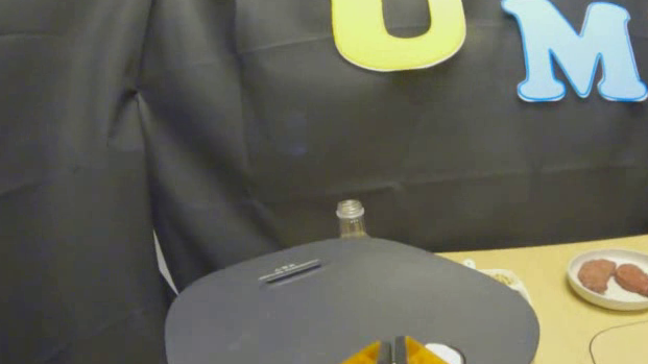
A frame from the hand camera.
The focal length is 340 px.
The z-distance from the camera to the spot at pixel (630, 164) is 55.9 cm.
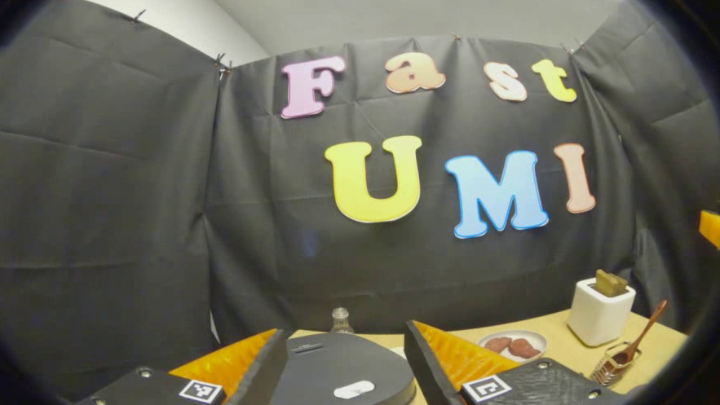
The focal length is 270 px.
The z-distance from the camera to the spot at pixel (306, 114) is 105.8 cm.
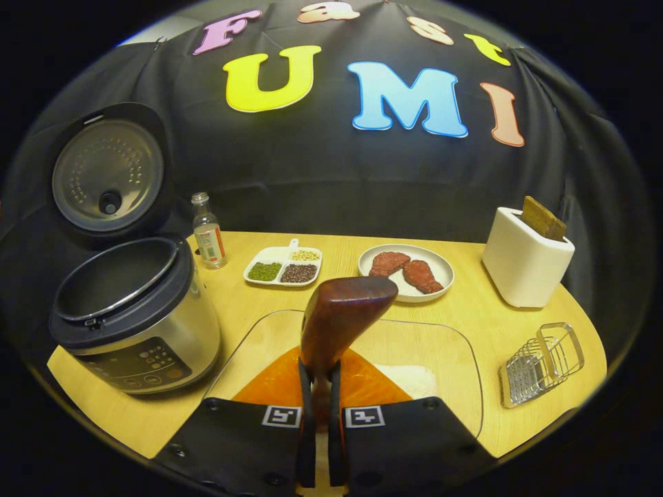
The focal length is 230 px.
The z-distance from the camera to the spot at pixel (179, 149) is 61.2 cm.
